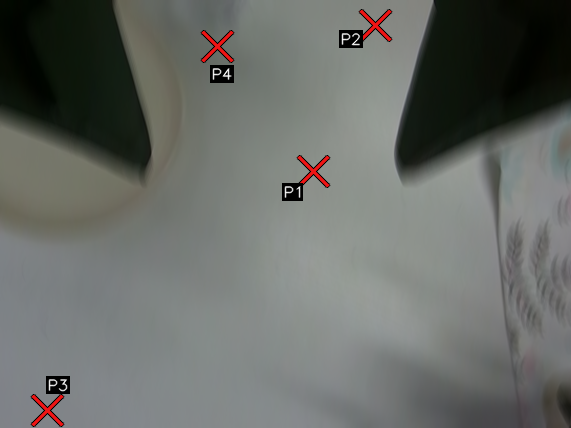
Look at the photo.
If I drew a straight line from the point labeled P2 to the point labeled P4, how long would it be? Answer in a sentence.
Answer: The actual distance between the point labeled P2 and the point labeled P4 is close to 0.130 m.
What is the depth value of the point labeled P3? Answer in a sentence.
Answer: From the look of it, the point labeled P3 is 0.338 m from the camera.
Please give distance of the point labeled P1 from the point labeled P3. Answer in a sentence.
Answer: Measured in 3D, the distance from the point labeled P1 to the point labeled P3 is 0.302 m.
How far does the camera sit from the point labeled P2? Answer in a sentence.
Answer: Looking through the camera, the point labeled P2 is about 0.341 m away.
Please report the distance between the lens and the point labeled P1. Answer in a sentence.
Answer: The scene depth at the point labeled P1 is 0.342 m.
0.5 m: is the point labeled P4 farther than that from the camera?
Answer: nope
